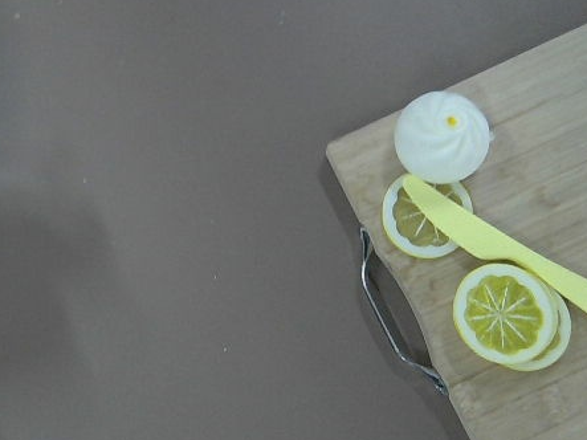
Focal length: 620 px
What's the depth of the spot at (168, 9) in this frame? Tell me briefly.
Depth: 18.7 inches.
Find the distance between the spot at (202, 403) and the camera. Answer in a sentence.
The spot at (202, 403) sits about 16.1 inches away.
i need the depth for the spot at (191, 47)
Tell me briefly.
Roughly 18.4 inches from the viewpoint.
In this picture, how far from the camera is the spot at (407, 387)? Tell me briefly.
About 16.1 inches from the camera.
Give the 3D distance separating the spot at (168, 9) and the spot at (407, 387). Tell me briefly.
approx 12.9 inches
